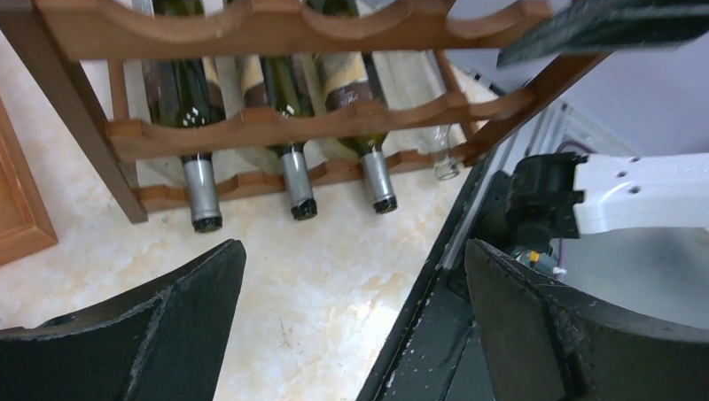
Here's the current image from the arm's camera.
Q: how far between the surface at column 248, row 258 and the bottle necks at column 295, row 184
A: The distance is about 9.2 cm.
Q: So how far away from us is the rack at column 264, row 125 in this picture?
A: Depth: 30.0 cm.
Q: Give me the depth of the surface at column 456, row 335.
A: Roughly 43.5 cm.
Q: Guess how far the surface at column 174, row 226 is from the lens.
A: That's 39.3 cm.
